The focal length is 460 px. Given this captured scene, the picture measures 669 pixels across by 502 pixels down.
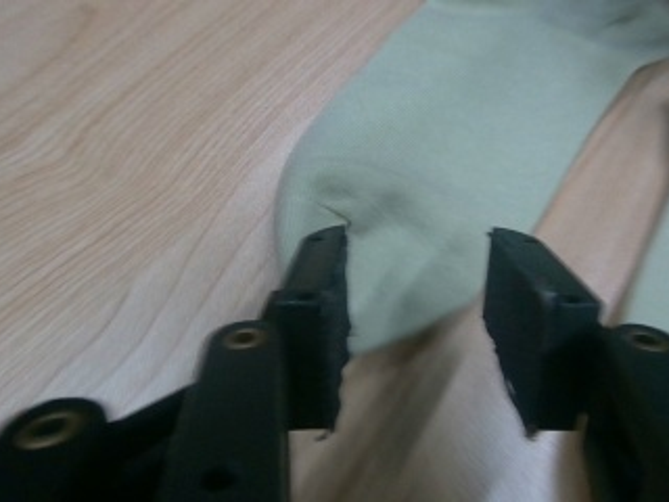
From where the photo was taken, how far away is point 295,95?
6.13 inches

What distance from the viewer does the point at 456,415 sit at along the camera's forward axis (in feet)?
0.366

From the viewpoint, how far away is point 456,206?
5.33 inches

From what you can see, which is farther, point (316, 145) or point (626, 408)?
point (316, 145)

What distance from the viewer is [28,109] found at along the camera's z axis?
0.505 feet

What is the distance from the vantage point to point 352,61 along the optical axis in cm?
16.2

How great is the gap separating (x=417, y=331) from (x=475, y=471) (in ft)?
0.120

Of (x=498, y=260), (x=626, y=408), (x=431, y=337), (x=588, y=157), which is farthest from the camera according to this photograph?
(x=588, y=157)

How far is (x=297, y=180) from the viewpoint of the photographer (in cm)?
13.9

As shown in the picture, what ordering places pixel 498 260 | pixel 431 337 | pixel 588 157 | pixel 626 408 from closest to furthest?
pixel 626 408 < pixel 498 260 < pixel 431 337 < pixel 588 157

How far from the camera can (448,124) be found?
0.149m

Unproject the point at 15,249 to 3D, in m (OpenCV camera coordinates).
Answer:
(-0.088, 0.000, 0.133)

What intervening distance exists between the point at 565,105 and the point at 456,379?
0.105 meters

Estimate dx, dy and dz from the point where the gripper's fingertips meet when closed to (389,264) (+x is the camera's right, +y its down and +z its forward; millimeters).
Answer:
(-6, -4, 3)

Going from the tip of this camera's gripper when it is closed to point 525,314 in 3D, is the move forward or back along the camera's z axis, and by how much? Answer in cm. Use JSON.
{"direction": "back", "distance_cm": 3.4}

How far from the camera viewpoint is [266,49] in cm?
16.5

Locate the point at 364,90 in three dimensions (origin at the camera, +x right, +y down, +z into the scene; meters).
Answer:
(0.011, -0.055, 0.156)

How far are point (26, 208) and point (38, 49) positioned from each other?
0.211 feet

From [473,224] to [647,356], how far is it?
7.4cm

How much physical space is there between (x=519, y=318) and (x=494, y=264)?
0.016 m

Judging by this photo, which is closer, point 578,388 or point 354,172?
point 578,388

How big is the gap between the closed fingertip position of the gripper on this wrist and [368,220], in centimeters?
2.1

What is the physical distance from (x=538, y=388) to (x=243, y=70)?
139 millimetres

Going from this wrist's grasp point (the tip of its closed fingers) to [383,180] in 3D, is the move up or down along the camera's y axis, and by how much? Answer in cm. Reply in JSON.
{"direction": "up", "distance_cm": 2.8}

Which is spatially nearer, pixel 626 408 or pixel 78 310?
pixel 626 408

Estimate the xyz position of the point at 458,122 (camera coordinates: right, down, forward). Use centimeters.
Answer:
(4.2, -4.3, 15.0)

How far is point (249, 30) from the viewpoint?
0.169 meters
